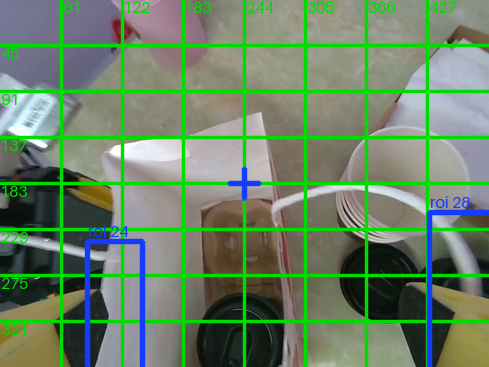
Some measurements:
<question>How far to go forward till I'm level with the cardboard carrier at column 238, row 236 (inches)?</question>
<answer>Only counting the approach direction, the cardboard carrier at column 238, row 236 is forward of the fingertip plane by 10.1 inches.</answer>
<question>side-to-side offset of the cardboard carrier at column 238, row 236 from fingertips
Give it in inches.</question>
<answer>The lateral shift required before the jaws line up with the cardboard carrier at column 238, row 236 is 0.5 inches to the left.</answer>
